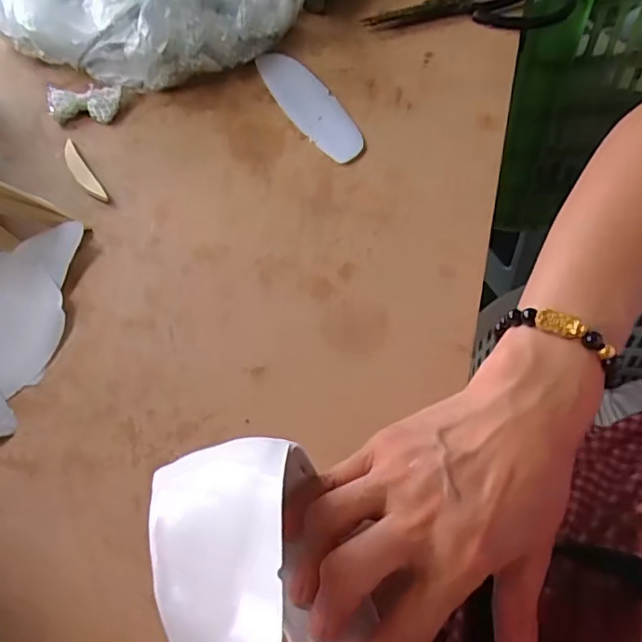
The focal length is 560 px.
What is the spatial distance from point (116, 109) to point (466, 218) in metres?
0.29

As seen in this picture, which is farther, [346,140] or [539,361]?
[346,140]

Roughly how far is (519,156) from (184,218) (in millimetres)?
470

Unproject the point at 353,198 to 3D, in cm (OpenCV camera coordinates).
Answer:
(2.2, -8.3, 38.1)

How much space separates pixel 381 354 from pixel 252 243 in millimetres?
117

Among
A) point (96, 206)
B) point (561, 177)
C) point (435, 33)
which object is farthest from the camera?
point (561, 177)

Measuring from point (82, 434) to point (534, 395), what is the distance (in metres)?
0.23

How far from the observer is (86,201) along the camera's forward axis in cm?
39.7

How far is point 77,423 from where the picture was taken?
0.30 meters

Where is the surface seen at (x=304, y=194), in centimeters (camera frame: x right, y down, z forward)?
(-1.1, -8.7, 38.8)

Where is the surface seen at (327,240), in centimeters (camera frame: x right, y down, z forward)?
(0.4, -5.2, 36.4)

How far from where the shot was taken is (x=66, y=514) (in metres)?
0.27

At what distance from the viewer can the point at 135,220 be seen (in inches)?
15.17

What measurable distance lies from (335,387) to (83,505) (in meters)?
0.14

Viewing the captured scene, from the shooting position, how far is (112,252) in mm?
372

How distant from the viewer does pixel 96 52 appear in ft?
1.48

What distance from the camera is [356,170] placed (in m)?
0.40

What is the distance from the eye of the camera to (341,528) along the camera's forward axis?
227mm

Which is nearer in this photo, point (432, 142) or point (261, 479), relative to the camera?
point (261, 479)

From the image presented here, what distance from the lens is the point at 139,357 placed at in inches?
12.76

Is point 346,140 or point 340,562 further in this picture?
point 346,140

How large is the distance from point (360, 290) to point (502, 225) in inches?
18.76

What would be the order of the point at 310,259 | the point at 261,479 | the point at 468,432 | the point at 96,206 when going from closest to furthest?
the point at 261,479 < the point at 468,432 < the point at 310,259 < the point at 96,206
